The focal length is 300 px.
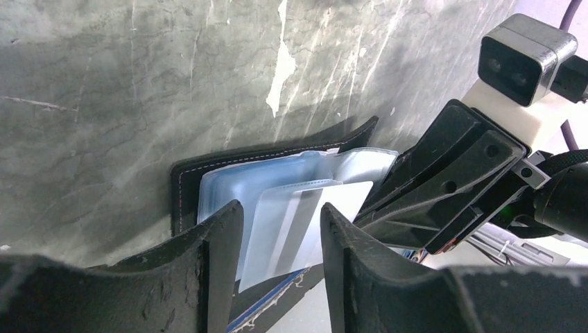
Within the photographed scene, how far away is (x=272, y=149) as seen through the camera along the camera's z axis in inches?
7.11

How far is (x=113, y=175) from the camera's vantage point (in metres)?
0.12

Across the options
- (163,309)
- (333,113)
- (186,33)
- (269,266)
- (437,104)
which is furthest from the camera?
(437,104)

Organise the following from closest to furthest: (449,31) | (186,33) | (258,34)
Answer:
1. (186,33)
2. (258,34)
3. (449,31)

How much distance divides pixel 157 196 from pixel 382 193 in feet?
0.47

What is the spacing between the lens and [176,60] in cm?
11.5

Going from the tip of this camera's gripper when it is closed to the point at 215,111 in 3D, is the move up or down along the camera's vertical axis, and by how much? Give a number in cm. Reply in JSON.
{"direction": "up", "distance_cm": 4.4}

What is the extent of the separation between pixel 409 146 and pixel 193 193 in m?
0.33

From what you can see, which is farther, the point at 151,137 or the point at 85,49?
the point at 151,137

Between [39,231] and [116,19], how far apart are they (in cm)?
7.8

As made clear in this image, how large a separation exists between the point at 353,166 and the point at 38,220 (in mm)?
152

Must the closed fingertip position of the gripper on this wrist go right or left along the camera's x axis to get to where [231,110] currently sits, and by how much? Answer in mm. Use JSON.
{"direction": "left", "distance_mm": 24}

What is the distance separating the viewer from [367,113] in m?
0.26

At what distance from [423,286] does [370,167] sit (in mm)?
158

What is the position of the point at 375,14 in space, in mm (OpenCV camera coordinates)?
(56, -105, 204)

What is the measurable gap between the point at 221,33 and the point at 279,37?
35 mm

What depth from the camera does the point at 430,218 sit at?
220mm

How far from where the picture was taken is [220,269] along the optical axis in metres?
0.10

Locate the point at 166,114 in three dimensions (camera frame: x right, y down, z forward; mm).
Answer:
(-52, -22, 122)

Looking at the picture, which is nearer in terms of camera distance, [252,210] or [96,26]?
[96,26]

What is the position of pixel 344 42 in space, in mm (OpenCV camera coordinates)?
(33, -81, 192)

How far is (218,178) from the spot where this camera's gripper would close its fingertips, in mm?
33

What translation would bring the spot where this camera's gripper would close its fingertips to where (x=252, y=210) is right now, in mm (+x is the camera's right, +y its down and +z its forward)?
(-15, 5, 8)

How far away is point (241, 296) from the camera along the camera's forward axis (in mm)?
231

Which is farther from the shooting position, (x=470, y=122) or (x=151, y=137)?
(x=470, y=122)

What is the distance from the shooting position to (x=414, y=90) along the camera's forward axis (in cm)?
32.4

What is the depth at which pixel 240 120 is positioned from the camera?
15.4 centimetres
